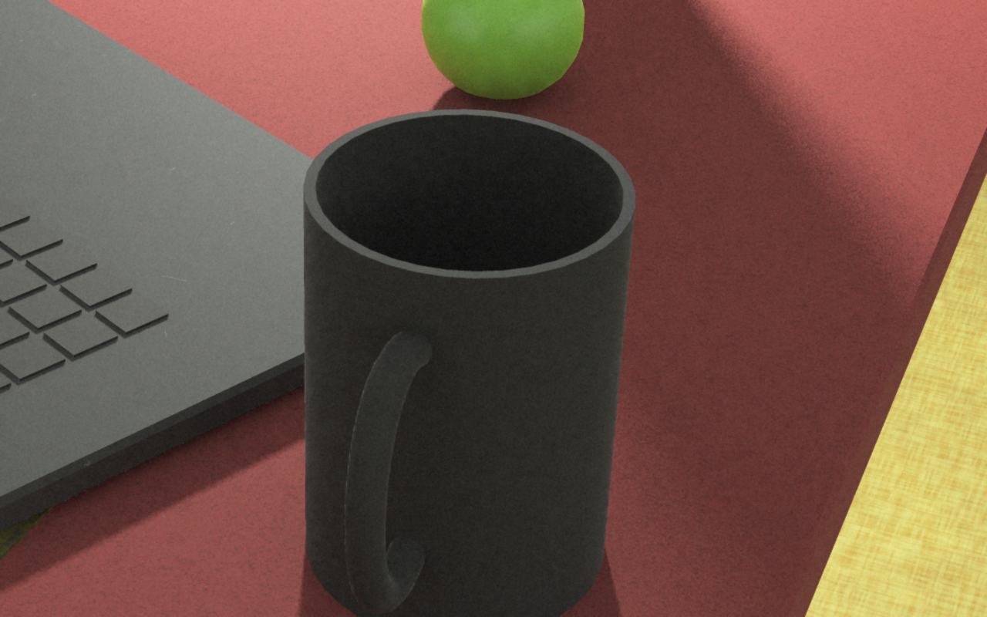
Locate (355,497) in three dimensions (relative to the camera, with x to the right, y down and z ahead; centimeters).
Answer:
(-3.2, 4.4, 51.2)

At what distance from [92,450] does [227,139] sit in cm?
18.3

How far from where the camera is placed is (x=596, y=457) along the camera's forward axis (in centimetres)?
57.0

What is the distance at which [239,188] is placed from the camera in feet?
2.44

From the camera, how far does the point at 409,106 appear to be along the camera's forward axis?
0.82m

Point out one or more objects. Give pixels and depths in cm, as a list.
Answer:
- mug [462, 362]: 52.9 cm

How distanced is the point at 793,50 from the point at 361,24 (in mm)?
174

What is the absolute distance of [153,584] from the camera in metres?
0.59

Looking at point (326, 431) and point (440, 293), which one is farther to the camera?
point (326, 431)

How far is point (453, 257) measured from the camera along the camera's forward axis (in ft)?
1.99

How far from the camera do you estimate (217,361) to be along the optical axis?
65.9 cm

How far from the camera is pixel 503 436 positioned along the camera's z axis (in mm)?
543

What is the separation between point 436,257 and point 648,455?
0.312ft

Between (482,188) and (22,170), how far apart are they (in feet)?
0.72

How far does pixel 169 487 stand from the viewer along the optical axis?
0.63 m

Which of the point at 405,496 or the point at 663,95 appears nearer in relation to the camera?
the point at 405,496

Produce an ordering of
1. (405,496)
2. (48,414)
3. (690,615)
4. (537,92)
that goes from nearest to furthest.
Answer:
(405,496), (690,615), (48,414), (537,92)

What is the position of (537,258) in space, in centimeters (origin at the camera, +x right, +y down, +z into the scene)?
(1.2, -1.4, 60.2)
